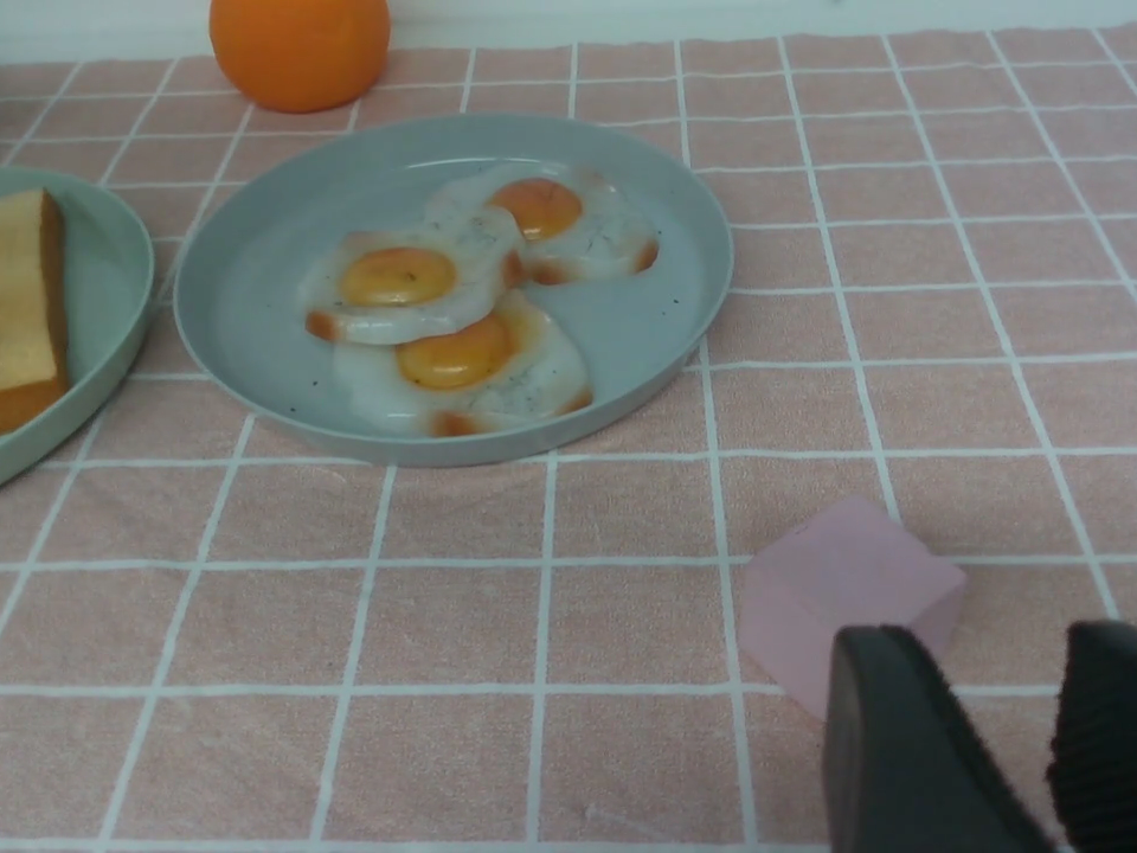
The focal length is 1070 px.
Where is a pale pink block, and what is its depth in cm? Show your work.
Location: (842, 592)
Endpoints: (756, 662), (929, 551)
Size in pixels = √((929 − 756)² + (662 − 551)²) = 206 px
Physical size ≈ 4.8 cm
Depth = focal length × physical size / size in pixels = 1070 × 4.8 / 206 = 24.9 cm
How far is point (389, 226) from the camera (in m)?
0.403
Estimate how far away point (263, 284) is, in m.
0.375
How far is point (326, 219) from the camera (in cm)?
40.5
